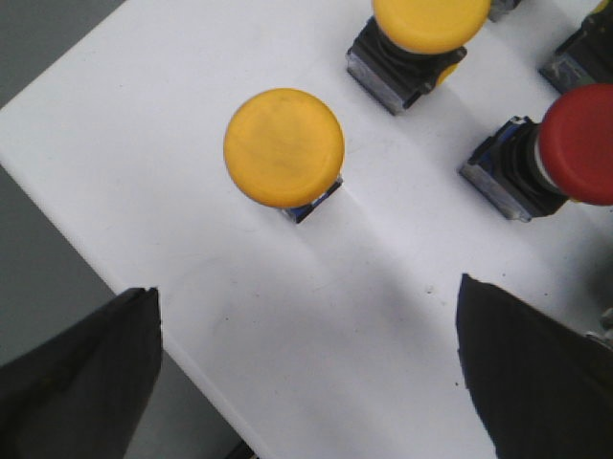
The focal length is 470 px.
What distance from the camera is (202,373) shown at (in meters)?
0.210

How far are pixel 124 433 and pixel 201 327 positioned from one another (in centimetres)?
11.9

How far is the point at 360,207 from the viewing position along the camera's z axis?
0.709 ft

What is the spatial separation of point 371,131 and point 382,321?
0.287 ft

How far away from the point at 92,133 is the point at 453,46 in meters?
0.162

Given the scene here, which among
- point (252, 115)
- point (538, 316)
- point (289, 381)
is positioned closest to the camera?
point (538, 316)

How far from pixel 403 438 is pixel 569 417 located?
150 mm

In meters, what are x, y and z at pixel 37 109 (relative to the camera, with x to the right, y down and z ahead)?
(-0.125, -0.046, 0.220)

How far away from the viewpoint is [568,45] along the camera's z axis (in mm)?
198

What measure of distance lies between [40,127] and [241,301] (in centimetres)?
12.3

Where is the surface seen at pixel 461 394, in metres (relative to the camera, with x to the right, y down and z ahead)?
(0.068, 0.082, 0.209)

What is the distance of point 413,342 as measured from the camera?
21.1 centimetres

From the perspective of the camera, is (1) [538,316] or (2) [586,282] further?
(2) [586,282]

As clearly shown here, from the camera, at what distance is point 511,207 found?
19.9 centimetres

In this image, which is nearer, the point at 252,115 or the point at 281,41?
the point at 252,115

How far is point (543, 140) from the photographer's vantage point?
0.481 feet

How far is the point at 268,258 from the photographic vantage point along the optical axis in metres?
0.214

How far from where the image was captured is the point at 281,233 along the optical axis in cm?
21.5

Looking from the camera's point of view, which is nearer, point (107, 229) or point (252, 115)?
point (252, 115)

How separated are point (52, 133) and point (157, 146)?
49mm

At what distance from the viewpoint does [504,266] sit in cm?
21.4

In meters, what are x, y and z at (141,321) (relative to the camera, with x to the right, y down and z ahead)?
(-0.035, 0.024, 0.101)

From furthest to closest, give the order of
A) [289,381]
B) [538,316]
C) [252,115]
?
[289,381] → [252,115] → [538,316]
